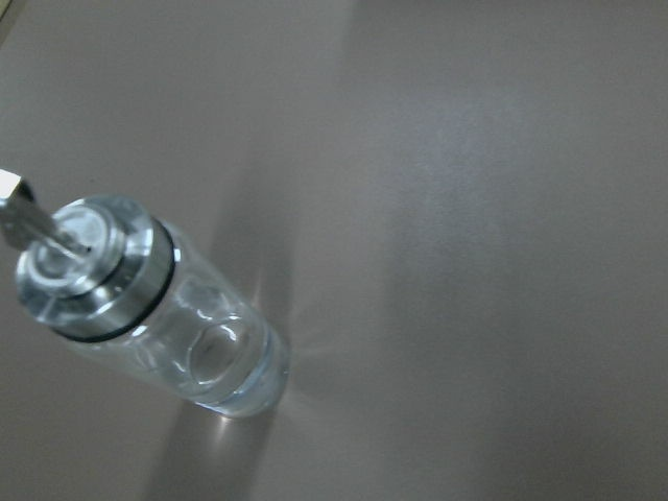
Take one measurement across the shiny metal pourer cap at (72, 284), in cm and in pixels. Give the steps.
Actual size ≈ 5.3 cm
Edges: (62, 335), (92, 196)
Size in pixels = √((92 − 62)² + (335 − 196)²) = 142 px
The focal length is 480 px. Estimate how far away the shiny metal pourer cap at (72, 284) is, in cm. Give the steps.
Depth = focal length × actual size / size in pixels = 480 × 5.3 / 142 = 17.9 cm
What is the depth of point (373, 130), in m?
0.372
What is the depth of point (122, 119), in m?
0.423
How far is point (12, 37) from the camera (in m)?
0.501
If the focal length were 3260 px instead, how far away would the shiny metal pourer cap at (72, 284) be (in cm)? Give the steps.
Depth = focal length × actual size / size in pixels = 3260 × 5.3 / 142 = 121.7 cm
